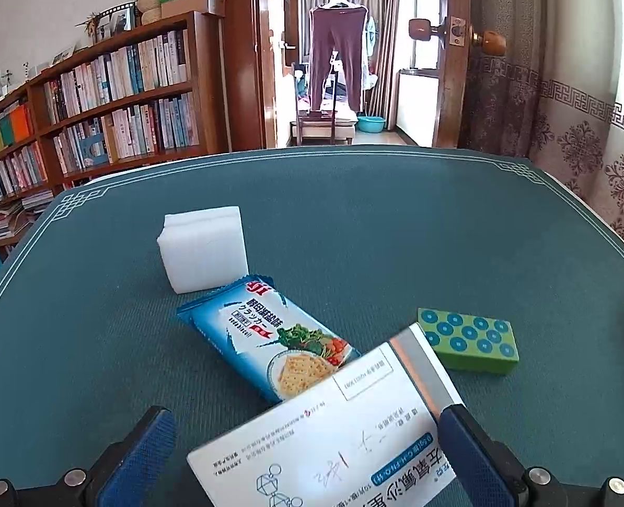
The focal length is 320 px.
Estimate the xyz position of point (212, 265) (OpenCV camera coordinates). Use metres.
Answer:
(-0.061, 0.006, 0.192)

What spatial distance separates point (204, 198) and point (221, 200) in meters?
0.022

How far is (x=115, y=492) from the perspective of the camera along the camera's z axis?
53 mm

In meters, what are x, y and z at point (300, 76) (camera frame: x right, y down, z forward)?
(-0.095, -1.618, 2.605)

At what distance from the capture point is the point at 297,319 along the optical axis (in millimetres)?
155

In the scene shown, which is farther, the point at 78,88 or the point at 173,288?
the point at 78,88

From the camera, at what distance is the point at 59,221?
310 millimetres

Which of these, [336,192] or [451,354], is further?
[336,192]

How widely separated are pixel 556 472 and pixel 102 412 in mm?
238

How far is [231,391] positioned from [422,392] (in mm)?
91

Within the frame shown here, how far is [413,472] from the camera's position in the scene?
90mm

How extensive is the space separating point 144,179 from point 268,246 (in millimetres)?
246

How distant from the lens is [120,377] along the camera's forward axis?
0.147 metres

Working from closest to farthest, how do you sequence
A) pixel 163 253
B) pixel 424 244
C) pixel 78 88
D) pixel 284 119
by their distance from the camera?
pixel 163 253, pixel 424 244, pixel 78 88, pixel 284 119

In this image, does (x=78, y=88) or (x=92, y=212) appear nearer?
(x=92, y=212)

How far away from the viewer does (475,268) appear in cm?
22.3

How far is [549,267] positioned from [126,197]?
0.445 m

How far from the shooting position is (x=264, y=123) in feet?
4.088

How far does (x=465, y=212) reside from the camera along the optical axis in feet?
0.964

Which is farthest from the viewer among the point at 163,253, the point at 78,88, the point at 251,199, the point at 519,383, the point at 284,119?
the point at 284,119

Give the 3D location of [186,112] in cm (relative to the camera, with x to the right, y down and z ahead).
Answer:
(-44.3, -53.1, 103.5)

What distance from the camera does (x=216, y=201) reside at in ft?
1.004

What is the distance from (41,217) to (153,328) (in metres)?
0.331
